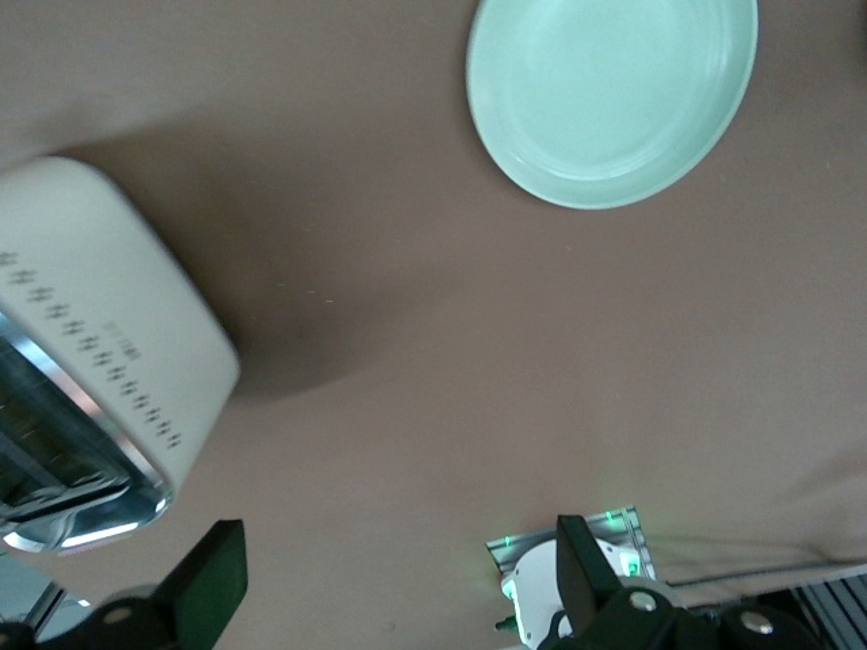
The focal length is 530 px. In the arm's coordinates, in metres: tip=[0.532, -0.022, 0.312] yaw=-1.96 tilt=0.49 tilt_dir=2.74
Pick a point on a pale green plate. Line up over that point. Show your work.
Pale green plate: at (603, 98)
Spot straight below the gripper: (425, 194)
Gap right in the image ~ 0.135 m
Gap up in the image ~ 0.074 m
Image right, in the arm's axes = (cos(yaw), sin(yaw)) = (cos(-1.96), sin(-1.96)) = (-0.379, -0.925)
Image up, in the arm's axes = (-sin(yaw), cos(yaw)) = (0.925, -0.379)
Move = gap right * image right + gap up * image up = 0.135 * (-0.379, -0.925) + 0.074 * (0.925, -0.379) = (0.017, -0.153) m
New position = tip + move = (0.532, -0.022) + (0.017, -0.153) = (0.549, -0.175) m
Length of the move = sqrt(0.017**2 + (-0.153)**2) = 0.154 m
Lined up to begin with (within 0.02 m)? 0.154 >= 0.02, so no
